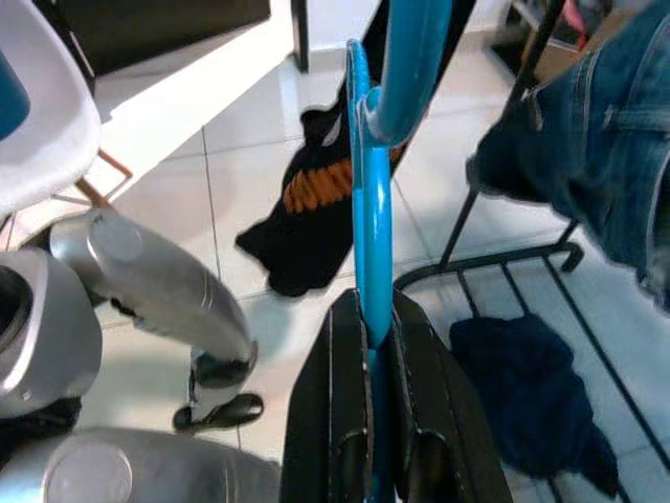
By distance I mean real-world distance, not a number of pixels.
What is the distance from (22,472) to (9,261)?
14.8 centimetres

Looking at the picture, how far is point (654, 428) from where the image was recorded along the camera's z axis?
801mm

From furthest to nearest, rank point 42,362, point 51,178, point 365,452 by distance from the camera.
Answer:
point 51,178 → point 42,362 → point 365,452

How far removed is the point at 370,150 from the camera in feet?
0.277

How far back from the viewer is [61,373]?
1.018ft

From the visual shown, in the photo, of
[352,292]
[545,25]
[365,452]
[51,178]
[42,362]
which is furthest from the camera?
[51,178]

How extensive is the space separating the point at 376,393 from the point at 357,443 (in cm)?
1.4

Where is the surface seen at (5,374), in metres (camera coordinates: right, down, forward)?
(-0.211, 0.083, 0.269)

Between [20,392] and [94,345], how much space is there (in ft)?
0.280

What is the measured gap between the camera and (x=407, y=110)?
2.61 inches

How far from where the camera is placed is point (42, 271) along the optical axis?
1.050 feet

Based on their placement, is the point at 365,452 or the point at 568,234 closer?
the point at 365,452

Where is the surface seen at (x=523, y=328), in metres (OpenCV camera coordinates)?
(0.397, 0.176, 0.881)

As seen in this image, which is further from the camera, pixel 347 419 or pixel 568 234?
pixel 568 234

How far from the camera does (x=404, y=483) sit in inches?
2.66

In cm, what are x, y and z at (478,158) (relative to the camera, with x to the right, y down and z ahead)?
(16.7, -10.0, 48.7)

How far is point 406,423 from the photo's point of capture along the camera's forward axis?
0.066 meters

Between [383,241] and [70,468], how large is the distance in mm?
306

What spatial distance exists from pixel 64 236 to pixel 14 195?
45.9cm

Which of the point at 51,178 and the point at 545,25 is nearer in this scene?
the point at 545,25

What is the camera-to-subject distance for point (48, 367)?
0.298m

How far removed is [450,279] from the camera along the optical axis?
0.991 metres

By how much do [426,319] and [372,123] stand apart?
0.040 m
